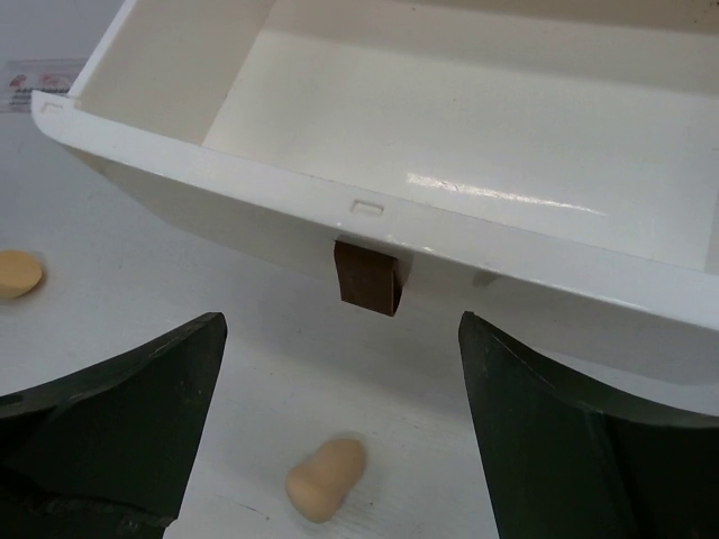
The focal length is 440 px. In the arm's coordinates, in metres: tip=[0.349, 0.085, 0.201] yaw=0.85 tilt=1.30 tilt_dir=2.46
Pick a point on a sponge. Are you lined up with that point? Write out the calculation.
Sponge: pixel (326, 478)
Spot straight below the gripper: (389, 400)
Offset right in the picture ≈ -0.037 m
Offset up in the picture ≈ -0.051 m
Picture right, in the arm's axes = (cos(yaw), sin(yaw)) = (cos(0.85), sin(0.85)) = (0.660, 0.751)
Picture up, in the arm's axes = (-sin(yaw), cos(yaw)) = (-0.751, 0.660)
Move = offset right × picture right + offset up × picture up = -0.037 × (0.660, 0.751) + (-0.051) × (-0.751, 0.660) = (0.014, -0.061) m
Target = tip + move = (0.349, 0.085) + (0.014, -0.061) = (0.363, 0.024) m
Length of the move = √(0.014² + (-0.061)²) = 0.063 m
Lined up (within 0.02 m)? 0.063 ≥ 0.02, so no
